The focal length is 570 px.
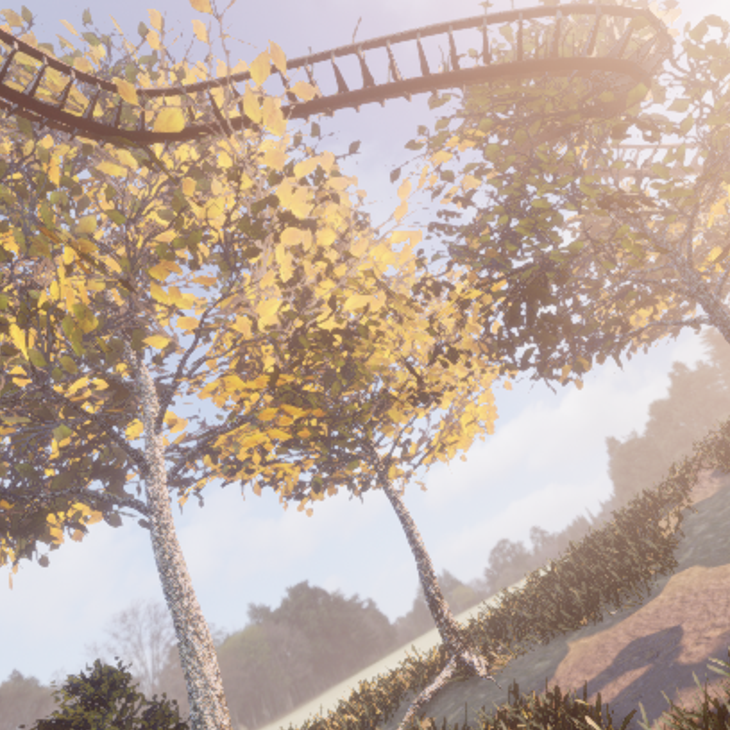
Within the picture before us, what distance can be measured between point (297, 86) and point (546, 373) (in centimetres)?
1430

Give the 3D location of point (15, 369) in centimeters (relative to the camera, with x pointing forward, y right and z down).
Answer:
(2205, -1382, 6)

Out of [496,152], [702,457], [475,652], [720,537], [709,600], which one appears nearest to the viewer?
[709,600]

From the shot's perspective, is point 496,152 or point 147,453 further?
point 147,453

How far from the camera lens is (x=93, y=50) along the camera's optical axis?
24.7 metres

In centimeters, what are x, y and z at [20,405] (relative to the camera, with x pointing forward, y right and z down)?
(2424, -1484, 159)

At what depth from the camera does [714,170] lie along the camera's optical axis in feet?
64.2

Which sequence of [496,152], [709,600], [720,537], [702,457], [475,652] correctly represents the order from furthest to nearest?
[702,457], [475,652], [720,537], [496,152], [709,600]

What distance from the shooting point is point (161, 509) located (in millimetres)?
21171

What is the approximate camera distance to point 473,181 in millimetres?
22743

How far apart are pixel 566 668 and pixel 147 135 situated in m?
21.4

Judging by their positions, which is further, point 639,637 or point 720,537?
point 720,537

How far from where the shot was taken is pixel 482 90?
1767cm

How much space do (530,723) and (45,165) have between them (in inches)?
837

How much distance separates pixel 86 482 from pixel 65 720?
13812 mm

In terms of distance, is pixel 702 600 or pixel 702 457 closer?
pixel 702 600

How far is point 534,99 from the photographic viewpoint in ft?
61.1

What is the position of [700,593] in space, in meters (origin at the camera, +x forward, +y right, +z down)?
(18.43, 9.85, 6.55)

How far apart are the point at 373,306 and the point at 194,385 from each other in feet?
46.3

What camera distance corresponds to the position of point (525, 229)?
16.7 m

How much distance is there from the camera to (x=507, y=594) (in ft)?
94.4

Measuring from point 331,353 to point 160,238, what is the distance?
35.9 ft

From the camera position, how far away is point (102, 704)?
693 inches
